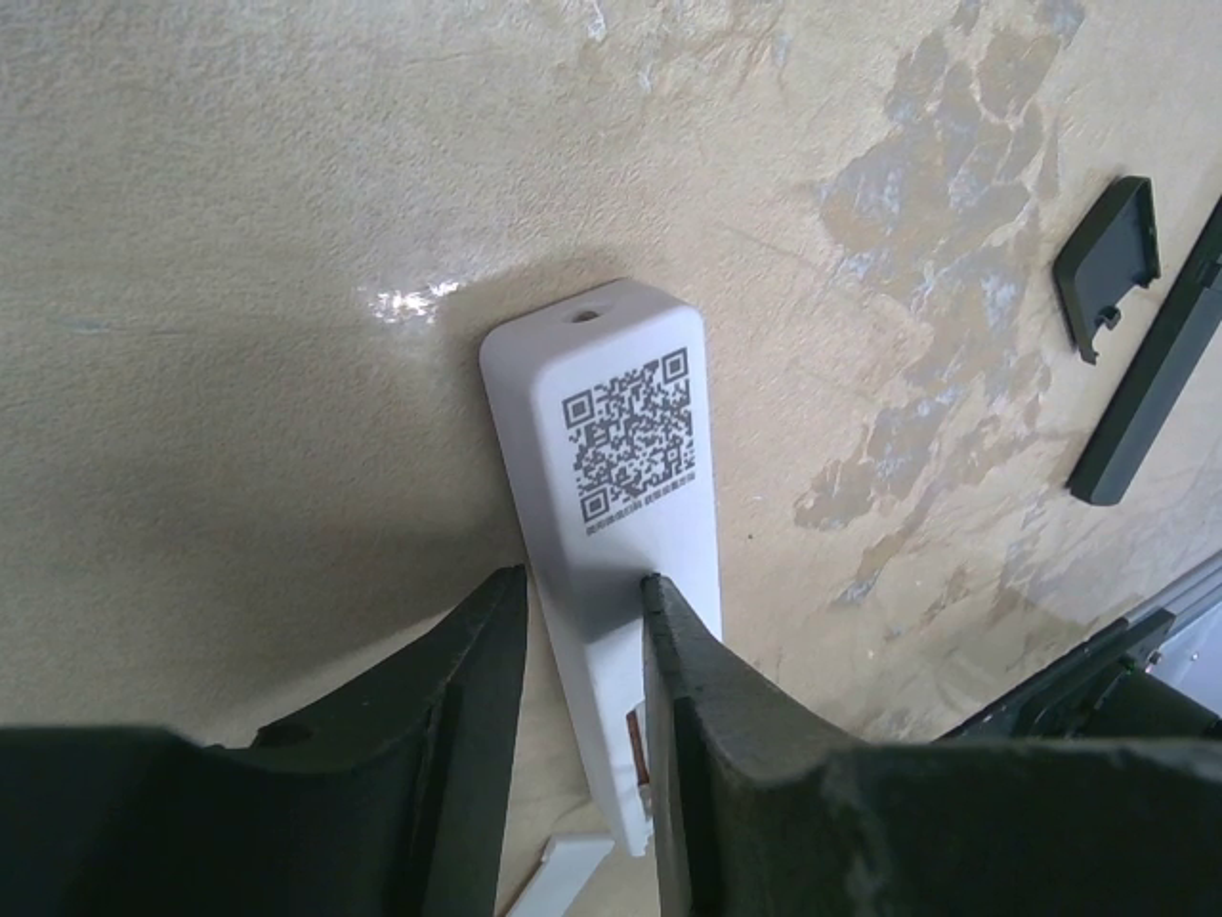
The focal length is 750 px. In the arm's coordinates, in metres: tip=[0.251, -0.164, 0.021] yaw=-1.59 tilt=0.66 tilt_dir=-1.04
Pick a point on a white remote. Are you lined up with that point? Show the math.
White remote: pixel (615, 449)
Spot straight below the gripper: (582, 587)
Gap right in the image ≈ 0.001 m
Gap up in the image ≈ 0.035 m
Image right, in the arm's axes = (cos(yaw), sin(yaw)) = (cos(-1.59), sin(-1.59)) = (-0.019, -1.000)
Image up, in the arm's axes = (-sin(yaw), cos(yaw)) = (1.000, -0.019)
Move = gap right × image right + gap up × image up = 0.001 × (-0.019, -1.000) + 0.035 × (1.000, -0.019) = (0.035, -0.002) m
Target = tip + move = (0.251, -0.164) + (0.035, -0.002) = (0.286, -0.166) m
Distance to move = √(0.035² + (-0.002)²) = 0.035 m
Lined up (within 0.02 m)? 0.035 ≥ 0.02, so no
